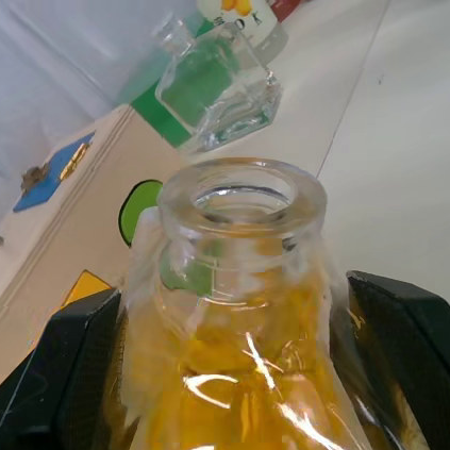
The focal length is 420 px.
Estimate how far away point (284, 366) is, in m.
0.079
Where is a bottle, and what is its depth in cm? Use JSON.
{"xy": [214, 85], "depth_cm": 38.5}
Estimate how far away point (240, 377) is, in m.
0.078
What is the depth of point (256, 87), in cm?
38.3
